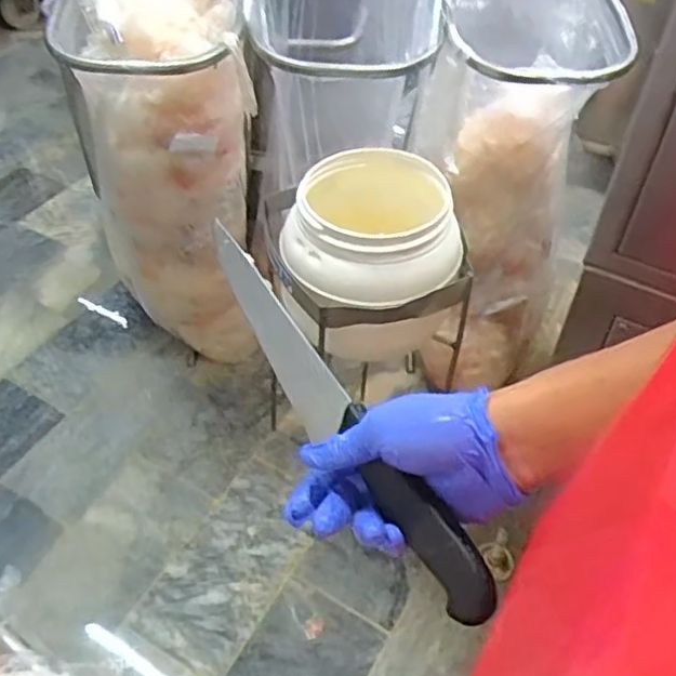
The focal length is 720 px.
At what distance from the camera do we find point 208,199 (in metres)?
1.321

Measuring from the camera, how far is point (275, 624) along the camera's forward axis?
129.8 centimetres

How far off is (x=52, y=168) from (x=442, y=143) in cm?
152.7

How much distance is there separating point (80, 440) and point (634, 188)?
1.237 m

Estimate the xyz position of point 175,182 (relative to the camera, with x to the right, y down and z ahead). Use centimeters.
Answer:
(-29.0, -27.9, 126.3)

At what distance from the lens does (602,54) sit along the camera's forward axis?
1302 millimetres

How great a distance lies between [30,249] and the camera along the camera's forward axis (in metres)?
2.450

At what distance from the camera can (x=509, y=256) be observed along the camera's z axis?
1.452 meters

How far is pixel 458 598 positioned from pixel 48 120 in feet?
8.178

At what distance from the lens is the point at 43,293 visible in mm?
2029

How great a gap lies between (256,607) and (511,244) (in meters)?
0.843

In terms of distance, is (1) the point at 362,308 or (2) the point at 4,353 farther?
(2) the point at 4,353

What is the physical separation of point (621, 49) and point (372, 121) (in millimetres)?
455

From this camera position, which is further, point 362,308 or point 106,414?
point 106,414

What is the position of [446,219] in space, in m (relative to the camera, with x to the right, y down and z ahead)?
(0.147, -0.162, 0.971)

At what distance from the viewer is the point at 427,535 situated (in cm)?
40.7

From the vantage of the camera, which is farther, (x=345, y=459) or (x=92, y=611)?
(x=92, y=611)

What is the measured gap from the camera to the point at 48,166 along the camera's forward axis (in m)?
2.321

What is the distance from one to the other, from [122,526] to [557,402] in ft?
3.906

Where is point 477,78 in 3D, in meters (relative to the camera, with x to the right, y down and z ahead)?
(0.220, -0.410, 1.116)

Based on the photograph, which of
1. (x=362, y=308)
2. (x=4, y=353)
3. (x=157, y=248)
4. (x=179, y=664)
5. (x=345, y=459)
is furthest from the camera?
(x=4, y=353)

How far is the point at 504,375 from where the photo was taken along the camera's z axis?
1573 millimetres

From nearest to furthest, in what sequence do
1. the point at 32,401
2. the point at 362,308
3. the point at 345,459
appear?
1. the point at 345,459
2. the point at 362,308
3. the point at 32,401
